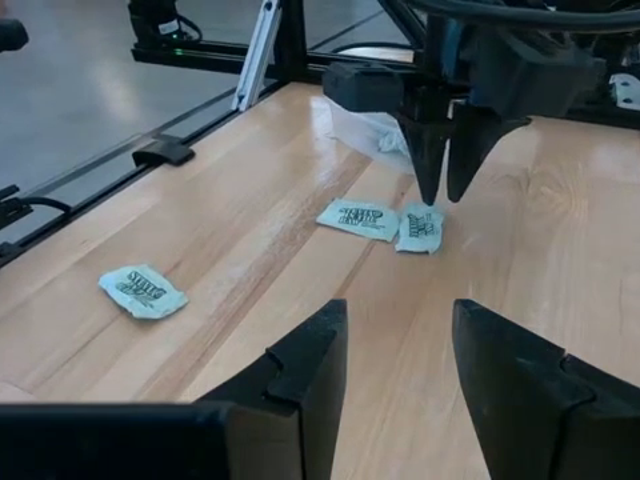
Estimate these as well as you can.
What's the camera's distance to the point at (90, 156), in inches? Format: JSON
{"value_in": 88.5}
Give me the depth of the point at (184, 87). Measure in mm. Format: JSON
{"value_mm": 2985}
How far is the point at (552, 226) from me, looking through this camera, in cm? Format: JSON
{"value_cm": 31.0}
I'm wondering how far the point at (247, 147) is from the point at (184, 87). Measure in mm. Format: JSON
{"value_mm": 2833}
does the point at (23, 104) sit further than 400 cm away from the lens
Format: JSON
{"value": false}
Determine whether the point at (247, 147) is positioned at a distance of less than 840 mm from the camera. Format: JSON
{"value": true}
